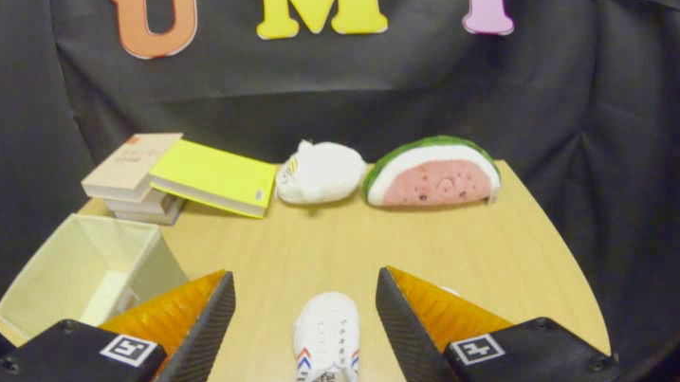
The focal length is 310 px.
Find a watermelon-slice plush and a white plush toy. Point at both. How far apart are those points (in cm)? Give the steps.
Watermelon-slice plush: pixel (433, 172), depth: about 56.9 cm
White plush toy: pixel (322, 172), depth: about 61.2 cm
Offset in the image plane: about 21.9 cm
Depth offset = 61.2 - 56.9 = 4.3 cm
Distance = sqrt(offset in the image plane^2 + depth offset^2) = sqrt(21.9^2 + 4.3^2) = 22.3 cm
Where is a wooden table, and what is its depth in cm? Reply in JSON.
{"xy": [500, 245], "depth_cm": 45.4}
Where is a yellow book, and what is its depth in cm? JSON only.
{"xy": [216, 178], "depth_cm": 63.9}
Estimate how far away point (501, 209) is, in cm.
54.7
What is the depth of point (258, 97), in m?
0.864
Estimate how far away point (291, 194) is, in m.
0.637
